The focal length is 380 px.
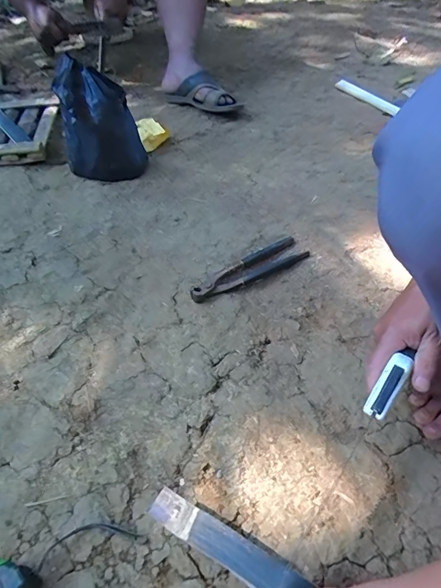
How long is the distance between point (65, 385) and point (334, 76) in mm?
1232

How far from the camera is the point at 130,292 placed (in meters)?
0.628

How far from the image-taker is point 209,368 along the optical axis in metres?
0.523

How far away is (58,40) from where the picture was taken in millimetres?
1190

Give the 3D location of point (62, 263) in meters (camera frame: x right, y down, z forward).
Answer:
(-0.269, -0.052, 0.654)

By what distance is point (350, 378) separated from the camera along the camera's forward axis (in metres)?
0.504

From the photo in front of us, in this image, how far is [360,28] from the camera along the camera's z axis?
162.7 centimetres

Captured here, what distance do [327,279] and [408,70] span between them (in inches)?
39.84

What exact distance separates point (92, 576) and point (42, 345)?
0.982ft

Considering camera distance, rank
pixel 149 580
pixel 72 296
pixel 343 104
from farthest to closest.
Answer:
1. pixel 343 104
2. pixel 72 296
3. pixel 149 580

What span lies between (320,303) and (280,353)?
0.122 metres

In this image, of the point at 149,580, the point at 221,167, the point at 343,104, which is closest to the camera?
the point at 149,580

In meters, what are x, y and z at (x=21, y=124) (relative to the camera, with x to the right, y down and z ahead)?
(-0.516, -0.442, 0.997)

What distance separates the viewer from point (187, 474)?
451mm

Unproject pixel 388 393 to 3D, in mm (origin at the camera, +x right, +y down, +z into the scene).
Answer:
(170, 100, 388)

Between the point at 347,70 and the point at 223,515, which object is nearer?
the point at 223,515

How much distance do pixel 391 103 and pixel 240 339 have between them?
2.988 feet

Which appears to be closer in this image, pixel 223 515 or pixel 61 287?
pixel 223 515

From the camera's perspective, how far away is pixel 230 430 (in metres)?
0.471

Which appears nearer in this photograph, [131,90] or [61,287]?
[61,287]

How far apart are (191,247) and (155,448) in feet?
1.137

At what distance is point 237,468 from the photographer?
1.466 feet

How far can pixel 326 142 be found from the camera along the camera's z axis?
37.59 inches
